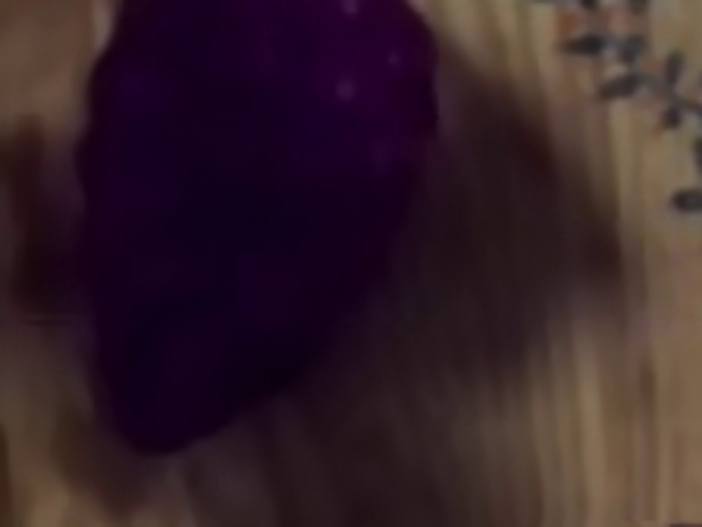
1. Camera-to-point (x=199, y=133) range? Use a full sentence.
The distance from the camera to point (x=199, y=133) is 0.214m.
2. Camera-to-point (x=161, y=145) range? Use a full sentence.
The distance from the camera to point (x=161, y=145) is 0.216m.
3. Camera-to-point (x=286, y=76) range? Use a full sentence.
The distance from the camera to point (x=286, y=76) is 0.210m.
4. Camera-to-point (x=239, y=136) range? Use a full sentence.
The distance from the camera to point (x=239, y=136) is 0.212m.
